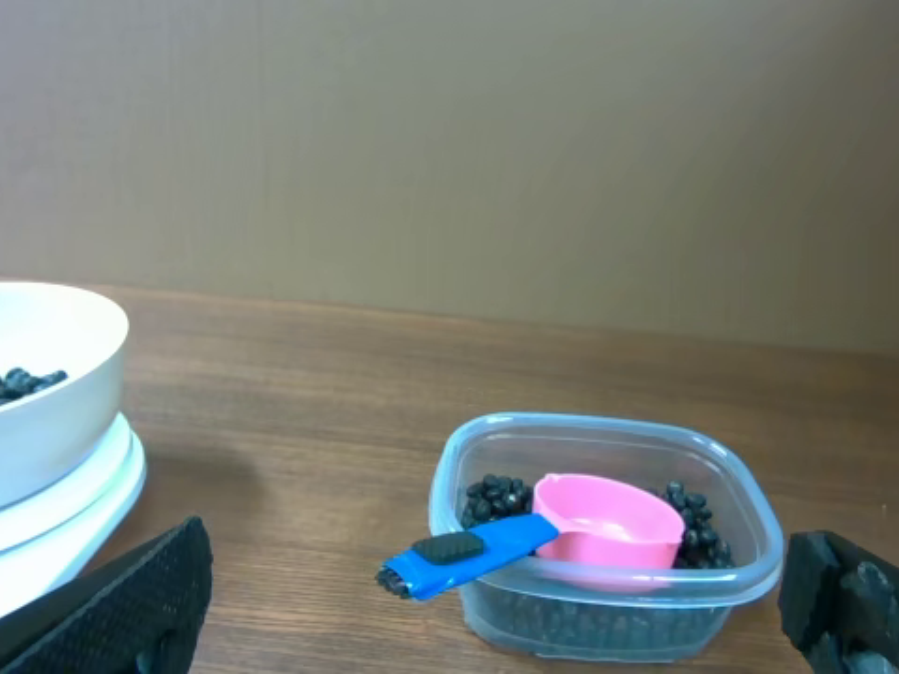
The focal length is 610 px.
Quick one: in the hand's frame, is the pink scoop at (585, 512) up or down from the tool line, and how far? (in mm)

For the arm to point straight at the pink scoop at (585, 512), its up/down shift in gripper coordinates is 149 millimetres down.

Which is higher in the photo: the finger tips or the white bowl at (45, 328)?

In the photo, the white bowl at (45, 328) appears higher than the finger tips.

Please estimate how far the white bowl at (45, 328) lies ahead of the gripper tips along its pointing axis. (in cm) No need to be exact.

26 centimetres ahead.

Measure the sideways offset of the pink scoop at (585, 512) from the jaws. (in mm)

My estimate is 41 millimetres to the right.

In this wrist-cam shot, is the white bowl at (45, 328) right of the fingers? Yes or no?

No

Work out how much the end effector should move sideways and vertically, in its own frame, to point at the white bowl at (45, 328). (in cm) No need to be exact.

It's 28 centimetres to the left and 8 centimetres down.

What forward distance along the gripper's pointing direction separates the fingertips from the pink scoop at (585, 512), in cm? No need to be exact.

The pink scoop at (585, 512): 18 centimetres.

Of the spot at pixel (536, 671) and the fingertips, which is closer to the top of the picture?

The fingertips are closer to the top edge than the spot at pixel (536, 671).

